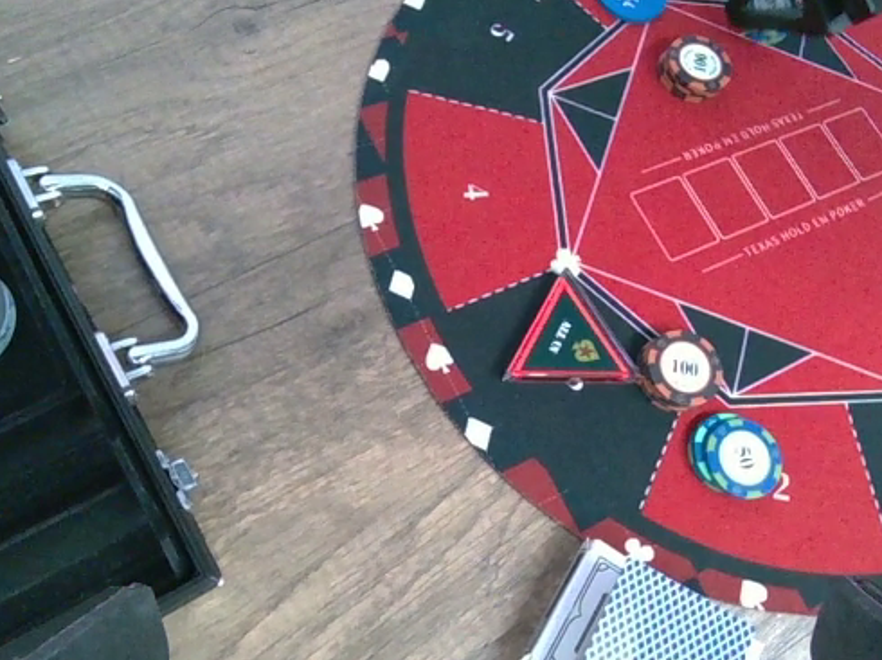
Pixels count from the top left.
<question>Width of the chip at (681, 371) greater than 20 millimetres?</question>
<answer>yes</answer>
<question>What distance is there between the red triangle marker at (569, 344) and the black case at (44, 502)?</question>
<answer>I get 24.3 centimetres.</answer>
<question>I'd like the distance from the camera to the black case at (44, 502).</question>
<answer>It's about 28.7 centimetres away.</answer>
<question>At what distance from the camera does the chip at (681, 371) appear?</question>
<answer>35.1 centimetres, roughly.</answer>
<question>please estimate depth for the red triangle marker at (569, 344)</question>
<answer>35.5 centimetres.</answer>
